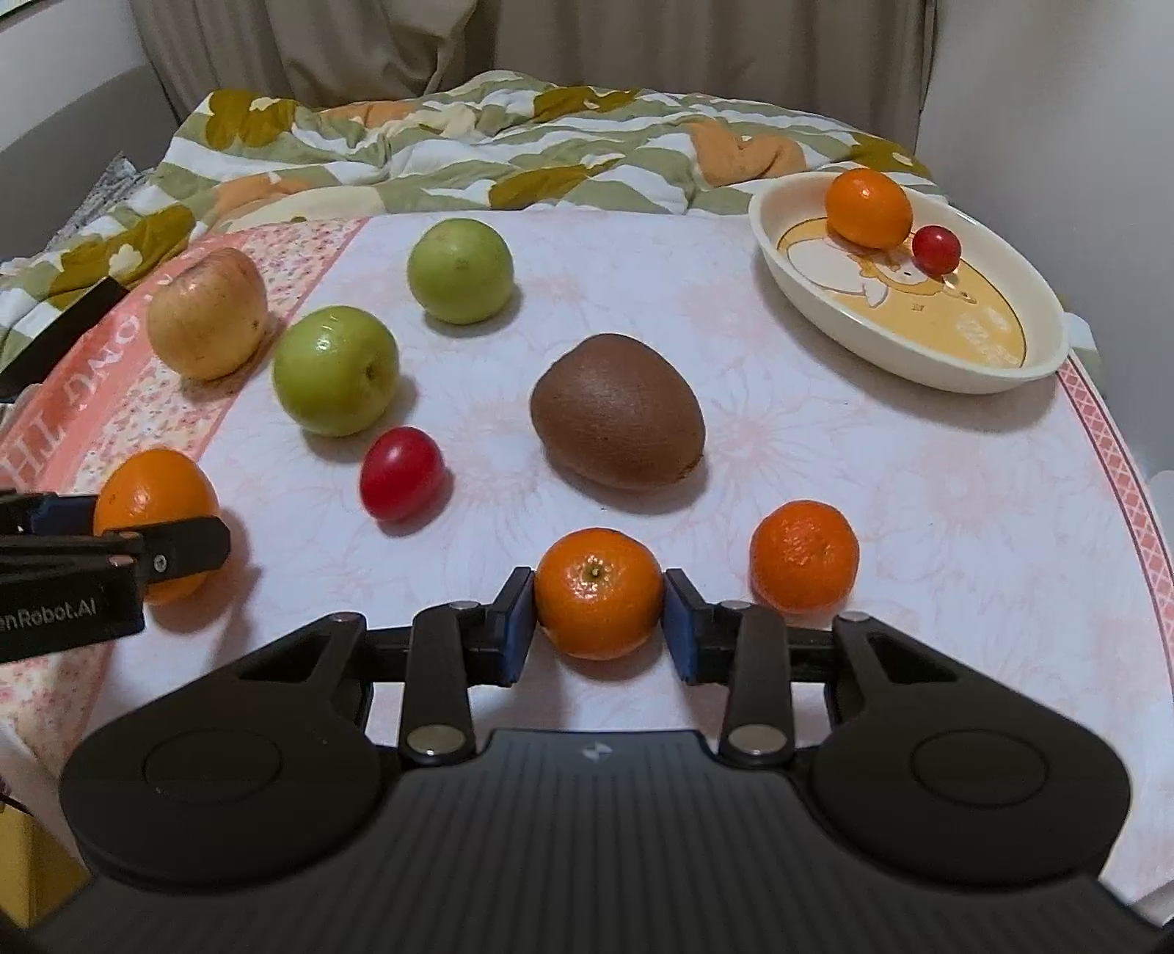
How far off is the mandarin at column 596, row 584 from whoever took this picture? Approximately 126 millimeters
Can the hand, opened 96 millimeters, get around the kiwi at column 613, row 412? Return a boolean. True
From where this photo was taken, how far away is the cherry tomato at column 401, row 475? Approximately 178 millimeters
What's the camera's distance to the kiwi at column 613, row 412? Approximately 177 millimeters
